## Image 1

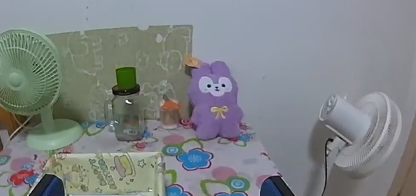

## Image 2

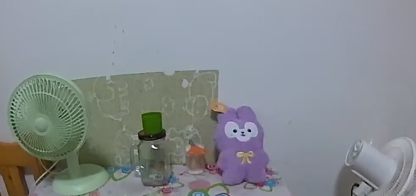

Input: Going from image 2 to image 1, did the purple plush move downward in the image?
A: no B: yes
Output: A: no
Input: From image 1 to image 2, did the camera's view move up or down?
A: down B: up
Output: B: up
